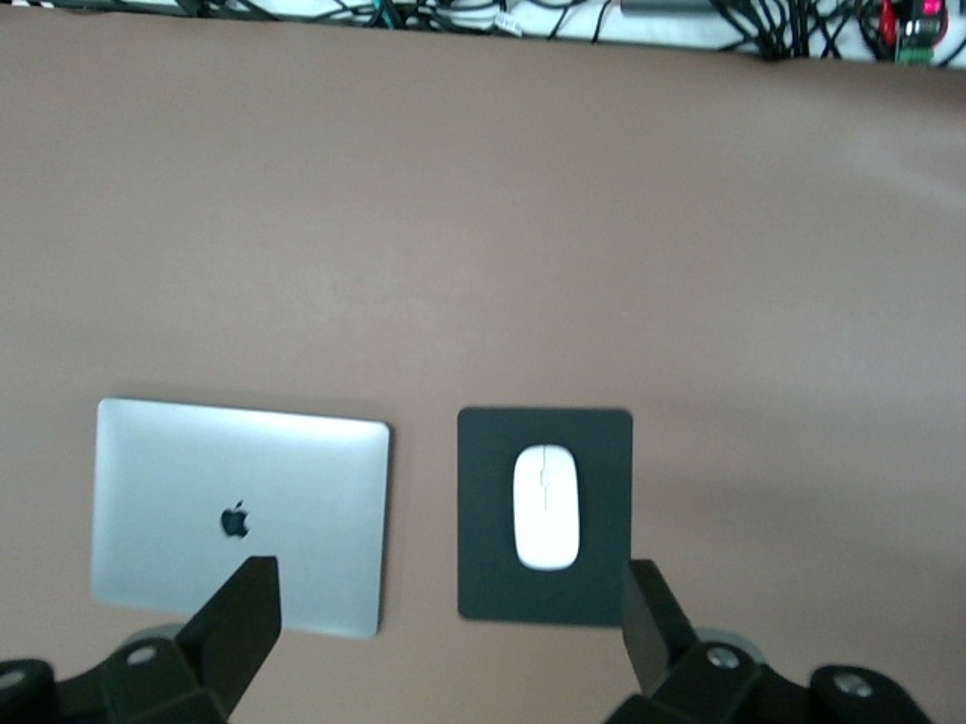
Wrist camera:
How far is the white mouse at (545, 474) from me, looking through this camera?
A: 0.532 m B: 0.110 m C: 0.187 m D: 0.315 m
A
The white mouse at (545, 474): how wide?
A: 0.057 m B: 0.105 m
A
Roughly how long would you say the white mouse at (545, 474) is?
A: 0.115 m B: 0.229 m
A
What is the direct line distance between the silver laptop at (203, 489) and the white mouse at (545, 474)?
A: 0.509 m B: 0.341 m
B
Estimate how far from the lens the silver laptop at (203, 489) is.
A: 1.138 m B: 0.296 m C: 0.581 m D: 0.151 m
C
